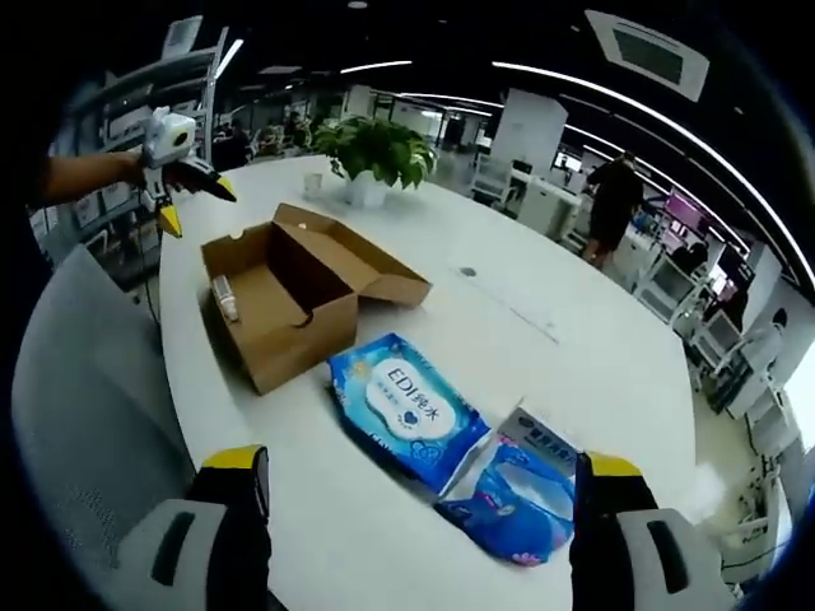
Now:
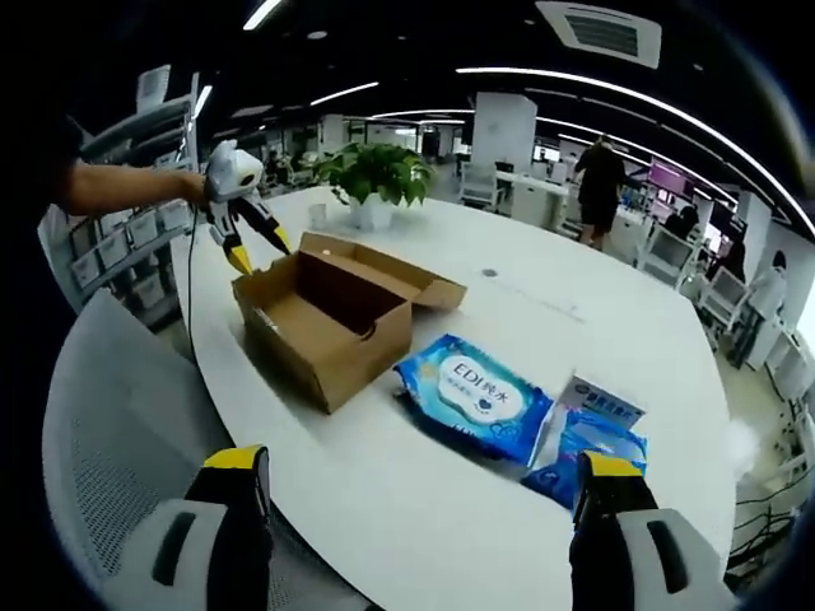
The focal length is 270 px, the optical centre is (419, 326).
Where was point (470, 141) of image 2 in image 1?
[493, 135]
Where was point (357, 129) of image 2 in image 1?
[383, 103]
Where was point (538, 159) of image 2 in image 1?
[558, 166]
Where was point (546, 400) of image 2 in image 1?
[482, 426]
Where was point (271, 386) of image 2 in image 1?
[217, 357]
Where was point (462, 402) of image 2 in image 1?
[386, 411]
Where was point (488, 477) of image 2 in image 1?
[400, 495]
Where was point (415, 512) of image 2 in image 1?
[318, 511]
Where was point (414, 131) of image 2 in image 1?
[440, 116]
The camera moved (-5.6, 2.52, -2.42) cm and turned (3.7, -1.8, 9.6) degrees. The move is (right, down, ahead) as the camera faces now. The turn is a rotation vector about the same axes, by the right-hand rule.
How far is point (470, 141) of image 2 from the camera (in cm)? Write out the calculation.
Same point in image 1: (493, 135)
Lens distortion: too large to triangulate
Estimated depth: about 484.9 cm
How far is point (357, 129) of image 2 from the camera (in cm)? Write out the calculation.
Same point in image 1: (383, 103)
Lens distortion: too large to triangulate
Estimated depth: about 498.6 cm
